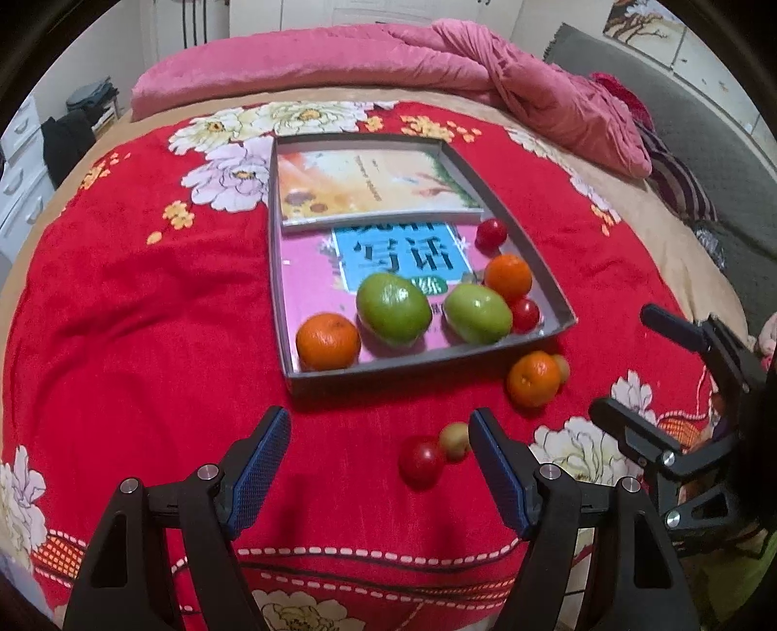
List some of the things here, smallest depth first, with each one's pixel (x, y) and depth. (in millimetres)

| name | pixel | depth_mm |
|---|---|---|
| red tomato | [422, 461] | 159 |
| orange tangerine | [325, 341] | 166 |
| green fruit | [389, 305] | 181 |
| orange tangerine | [534, 380] | 187 |
| green fruit | [477, 313] | 192 |
| red tomato | [526, 315] | 210 |
| orange tangerine | [508, 275] | 218 |
| gray shallow box | [558, 316] | 226 |
| red tomato | [491, 233] | 258 |

